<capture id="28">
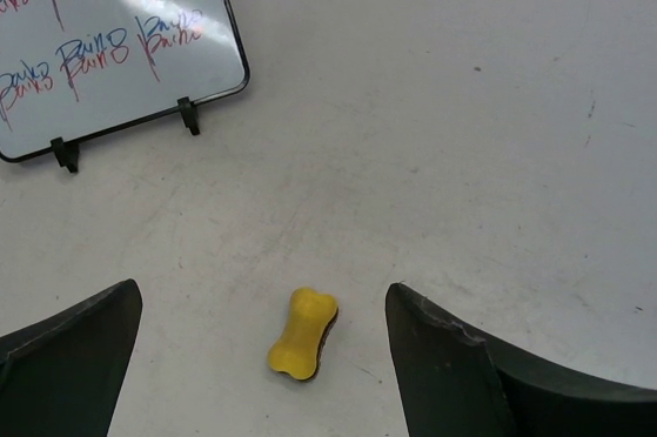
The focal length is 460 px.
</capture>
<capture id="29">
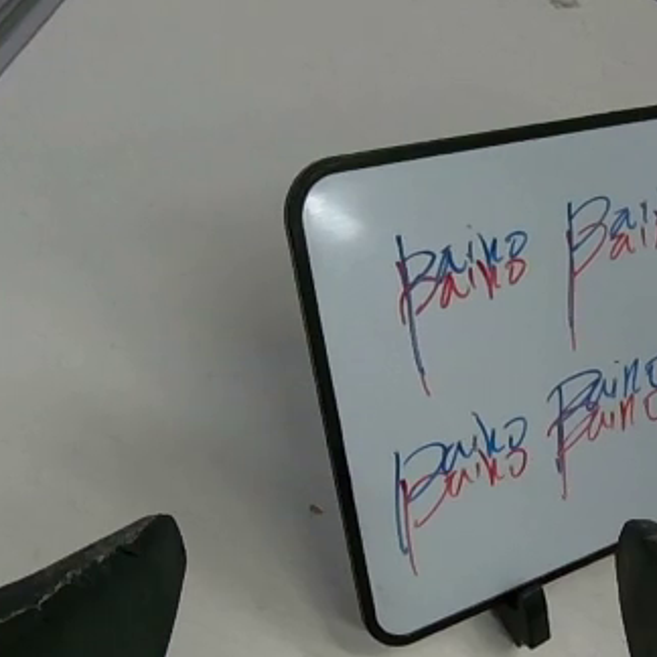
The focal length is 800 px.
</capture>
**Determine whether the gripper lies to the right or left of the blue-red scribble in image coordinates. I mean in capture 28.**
right

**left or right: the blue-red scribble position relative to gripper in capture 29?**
right

